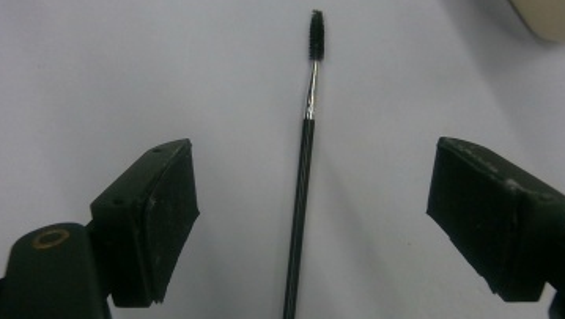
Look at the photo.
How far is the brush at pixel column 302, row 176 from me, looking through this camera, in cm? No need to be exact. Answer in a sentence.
The brush at pixel column 302, row 176 appears at a camera distance of 17 cm.
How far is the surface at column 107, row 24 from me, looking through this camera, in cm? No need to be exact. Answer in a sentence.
The surface at column 107, row 24 appears at a camera distance of 18 cm.
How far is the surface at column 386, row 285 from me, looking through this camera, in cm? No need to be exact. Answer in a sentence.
The surface at column 386, row 285 appears at a camera distance of 16 cm.
